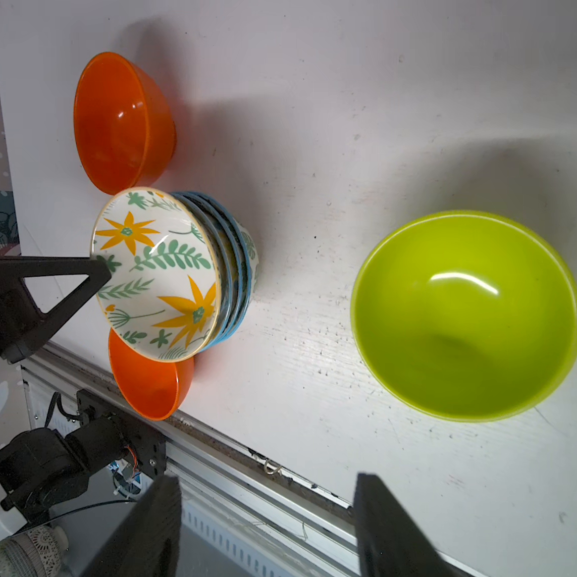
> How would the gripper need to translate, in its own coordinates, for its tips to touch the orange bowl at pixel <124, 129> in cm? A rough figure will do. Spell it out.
Fifteen centimetres to the left; eight centimetres up; thirty-two centimetres forward
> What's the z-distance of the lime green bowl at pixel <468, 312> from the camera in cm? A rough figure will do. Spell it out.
Twenty-two centimetres
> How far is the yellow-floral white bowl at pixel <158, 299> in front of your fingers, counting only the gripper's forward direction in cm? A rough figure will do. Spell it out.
Twenty centimetres
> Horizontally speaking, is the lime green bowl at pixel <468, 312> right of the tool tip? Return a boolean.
True
